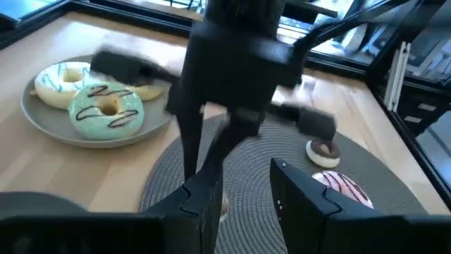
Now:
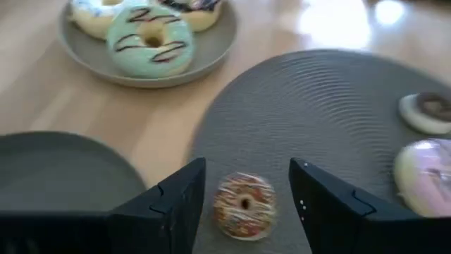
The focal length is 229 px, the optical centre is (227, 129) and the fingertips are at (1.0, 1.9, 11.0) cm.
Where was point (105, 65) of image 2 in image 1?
[65, 130]
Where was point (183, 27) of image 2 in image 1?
[135, 98]
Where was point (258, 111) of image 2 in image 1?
[199, 161]
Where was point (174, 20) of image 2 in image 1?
[128, 94]
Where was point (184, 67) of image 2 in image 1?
[136, 130]
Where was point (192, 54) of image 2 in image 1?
[142, 120]
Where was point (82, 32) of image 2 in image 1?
[43, 103]
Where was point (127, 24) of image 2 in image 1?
[87, 98]
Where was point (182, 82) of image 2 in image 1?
[134, 141]
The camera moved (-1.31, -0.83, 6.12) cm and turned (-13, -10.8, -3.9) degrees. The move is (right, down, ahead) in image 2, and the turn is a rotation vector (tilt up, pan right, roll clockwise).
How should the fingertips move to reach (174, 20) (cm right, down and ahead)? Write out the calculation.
Same point in image 1: (128, 94)
Lens distortion: small
Without the rotation = (128, 94) rotated by (13, 10.8, 3.9) degrees = (176, 36)
Shift in y = 36 - 20 = 16 px
Pixels from centre = 36 - 129 = -93 px
Depth = (focal length * move down - pixels from centre * move ahead) / shift = (229 * (-0.83) - (-93) * 6.12) / 16 = (-190.07 - (-569.16)) / 16 = 379.09 / 16 = 23.7 cm
Right of the camera = (x - centre x) * depth / focal length = (174 - 227) * 23.7 / 229 = -5.5 cm
Down from the camera = (y - centre y) * depth / focal length = (20 - 129) * 23.7 / 229 = -11.3 cm
Offset = (right, down, depth) - fingertips = (-5.5, -11.3, 23.7) - (1.0, 1.9, 11.0) = (-6.5, -13.2, 12.7) cm
Would closing now pinch that exact spot? no
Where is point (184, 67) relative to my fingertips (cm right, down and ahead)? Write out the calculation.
Same point in image 1: (136, 130)
Lens distortion: small
Without the rotation = (136, 130) rotated by (13, 10.8, 3.9) degrees = (183, 74)
Shift in y = 74 - 67 = 7 px, too small to triangulate
Estimated depth ≈ 22.6 cm
Right of the camera = (x - centre x) * depth / focal length = (184 - 227) * 22.6 / 229 = -4.2 cm
Down from the camera = (y - centre y) * depth / focal length = (67 - 129) * 22.6 / 229 = -6.1 cm
Offset = (right, down, depth) - fingertips = (-4.2, -6.1, 22.6) - (1.0, 1.9, 11.0) = (-5.2, -8.0, 11.6) cm
Would closing now pinch that exact spot? no
